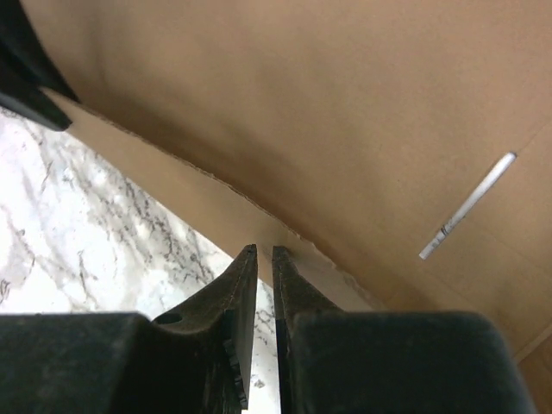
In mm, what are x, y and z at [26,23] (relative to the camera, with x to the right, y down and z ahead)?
(-93, -68, 123)

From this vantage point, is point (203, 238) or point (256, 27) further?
point (203, 238)

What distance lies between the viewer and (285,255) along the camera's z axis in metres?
0.132

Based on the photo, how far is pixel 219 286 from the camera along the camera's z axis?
0.097 meters

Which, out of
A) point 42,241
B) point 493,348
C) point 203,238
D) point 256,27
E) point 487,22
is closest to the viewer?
point 493,348

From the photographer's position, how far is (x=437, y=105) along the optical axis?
5.86 inches

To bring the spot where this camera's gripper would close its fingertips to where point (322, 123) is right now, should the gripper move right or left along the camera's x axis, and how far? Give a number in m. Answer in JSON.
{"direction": "right", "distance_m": 0.027}

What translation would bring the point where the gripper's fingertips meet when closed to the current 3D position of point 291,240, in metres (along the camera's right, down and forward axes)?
(0.012, -0.004, 0.016)

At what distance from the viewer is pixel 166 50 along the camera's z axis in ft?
0.573

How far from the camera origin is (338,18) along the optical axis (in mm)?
153

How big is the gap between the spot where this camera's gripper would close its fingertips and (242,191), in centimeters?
4.2

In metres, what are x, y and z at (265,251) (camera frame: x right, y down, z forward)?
(-0.007, 0.022, 0.177)

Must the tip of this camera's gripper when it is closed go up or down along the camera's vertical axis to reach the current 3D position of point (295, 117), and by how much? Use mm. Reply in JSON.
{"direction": "up", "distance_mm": 64}

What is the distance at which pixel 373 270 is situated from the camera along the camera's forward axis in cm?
16.8

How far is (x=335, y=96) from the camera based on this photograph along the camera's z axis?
0.158 m

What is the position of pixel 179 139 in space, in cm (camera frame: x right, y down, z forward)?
(-5.3, -3.8, 18.1)

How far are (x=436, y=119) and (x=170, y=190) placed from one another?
13.5 cm

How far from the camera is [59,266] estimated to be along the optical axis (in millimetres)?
217

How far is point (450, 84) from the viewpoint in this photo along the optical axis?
0.479 ft

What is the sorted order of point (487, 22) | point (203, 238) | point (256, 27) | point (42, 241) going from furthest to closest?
point (42, 241) > point (203, 238) > point (256, 27) > point (487, 22)

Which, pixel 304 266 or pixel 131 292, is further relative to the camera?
pixel 131 292

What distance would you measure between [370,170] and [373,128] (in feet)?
0.065

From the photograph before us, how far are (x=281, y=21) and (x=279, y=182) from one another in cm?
7.6

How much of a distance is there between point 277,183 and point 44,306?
0.606 ft

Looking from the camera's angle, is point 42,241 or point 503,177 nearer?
point 503,177

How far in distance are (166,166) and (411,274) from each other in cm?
13.4

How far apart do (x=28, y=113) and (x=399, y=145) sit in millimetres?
162
